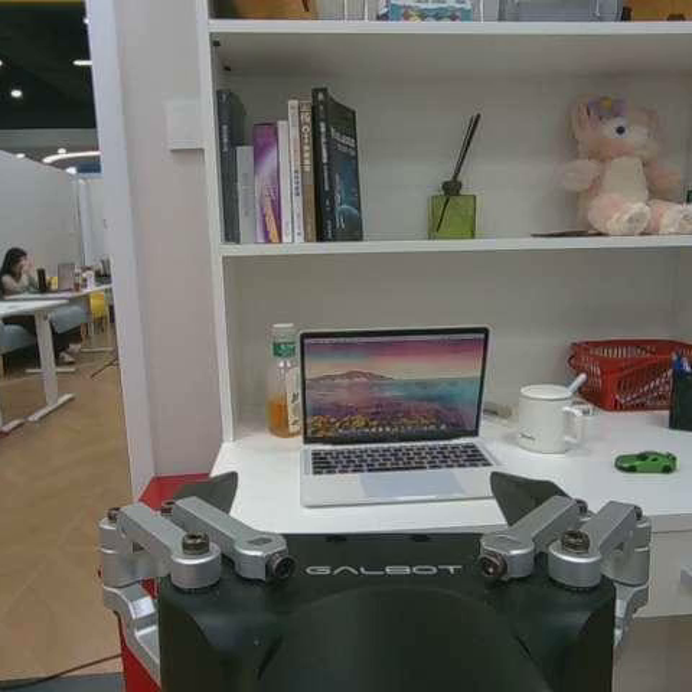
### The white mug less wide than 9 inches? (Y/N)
Y

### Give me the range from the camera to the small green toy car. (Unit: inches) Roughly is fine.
32 inches

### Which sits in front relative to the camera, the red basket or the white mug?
The white mug

